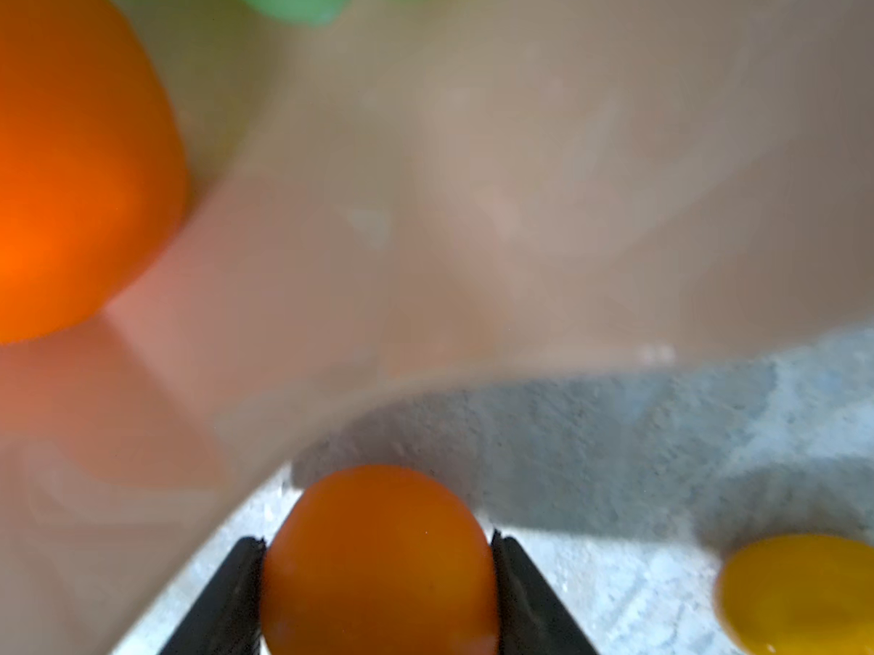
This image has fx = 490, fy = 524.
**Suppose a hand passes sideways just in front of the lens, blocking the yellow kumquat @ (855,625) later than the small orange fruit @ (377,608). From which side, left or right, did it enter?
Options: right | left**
left

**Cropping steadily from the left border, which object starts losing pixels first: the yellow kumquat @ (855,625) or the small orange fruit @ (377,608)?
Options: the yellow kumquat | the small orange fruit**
the small orange fruit

